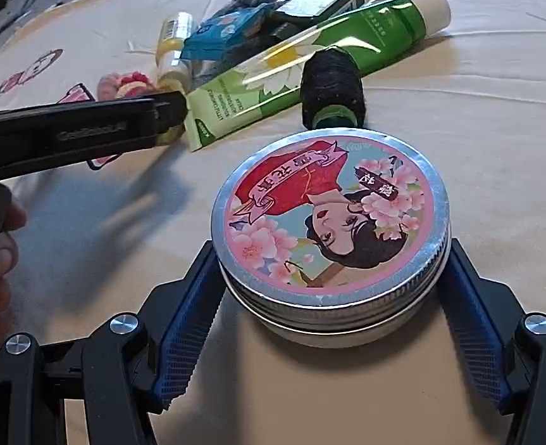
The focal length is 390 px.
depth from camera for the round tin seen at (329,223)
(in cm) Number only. 10.1
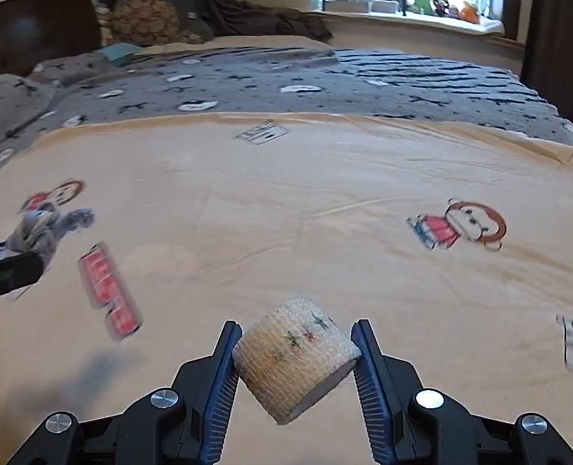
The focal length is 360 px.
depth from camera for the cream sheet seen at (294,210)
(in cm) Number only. 40.9
